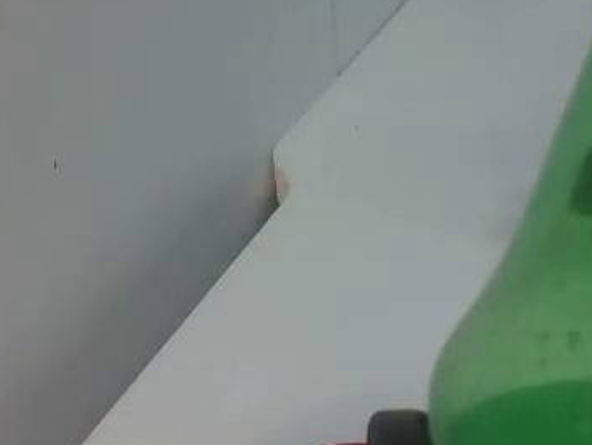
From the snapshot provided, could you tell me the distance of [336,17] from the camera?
62.2 centimetres

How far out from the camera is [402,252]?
43.1 centimetres

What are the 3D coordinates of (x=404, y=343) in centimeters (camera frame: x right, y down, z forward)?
(3.9, 4.4, 37.6)

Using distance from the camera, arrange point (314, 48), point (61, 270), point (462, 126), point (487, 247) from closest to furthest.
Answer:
point (61, 270), point (487, 247), point (462, 126), point (314, 48)

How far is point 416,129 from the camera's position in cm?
53.5

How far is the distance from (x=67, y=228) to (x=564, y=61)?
1.094 feet

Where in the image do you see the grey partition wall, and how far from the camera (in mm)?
[19,112], 345 mm

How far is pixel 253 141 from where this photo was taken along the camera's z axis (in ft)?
1.738

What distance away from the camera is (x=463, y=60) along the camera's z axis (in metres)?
0.615

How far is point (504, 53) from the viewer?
61.7 cm

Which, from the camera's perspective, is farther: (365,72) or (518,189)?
(365,72)

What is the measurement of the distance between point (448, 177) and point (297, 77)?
130 mm

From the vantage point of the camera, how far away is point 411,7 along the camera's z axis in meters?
0.709

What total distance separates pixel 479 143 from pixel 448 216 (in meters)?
0.075

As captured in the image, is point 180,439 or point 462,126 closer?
point 180,439

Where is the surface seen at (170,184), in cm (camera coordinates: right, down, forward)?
(-5.5, -1.7, 45.6)

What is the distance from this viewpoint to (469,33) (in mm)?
655
